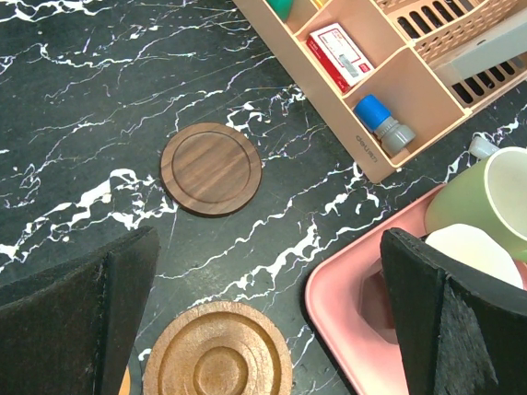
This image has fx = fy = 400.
If the arm reached for the image centre instead of the olive green cup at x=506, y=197, which way would it need to shift to reach the olive green cup, left or right?
right

Where, right or left, would the olive green cup be in a left-right mirrored copy of the picture?
left

